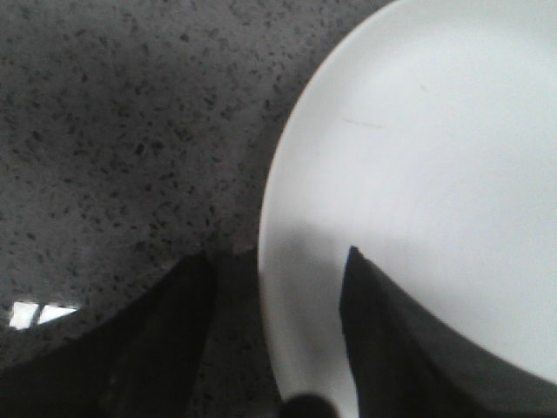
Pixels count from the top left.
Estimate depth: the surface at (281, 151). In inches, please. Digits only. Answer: 4.6
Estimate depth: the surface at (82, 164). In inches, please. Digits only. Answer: 4.9
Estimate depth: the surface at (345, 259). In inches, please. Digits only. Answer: 5.4
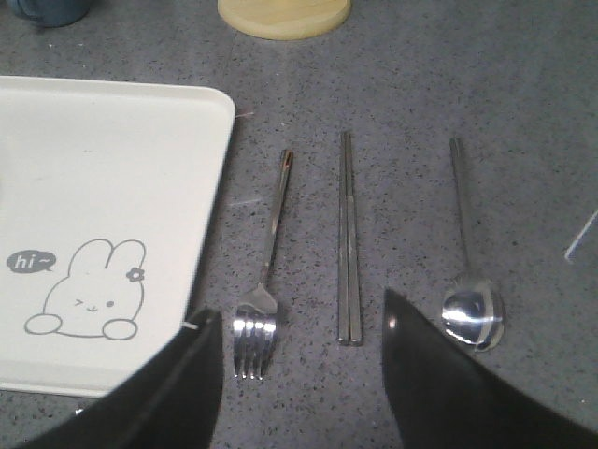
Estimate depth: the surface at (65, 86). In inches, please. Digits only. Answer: 16.3
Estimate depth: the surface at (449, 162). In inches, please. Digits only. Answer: 14.5
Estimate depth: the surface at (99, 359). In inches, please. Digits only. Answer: 10.4
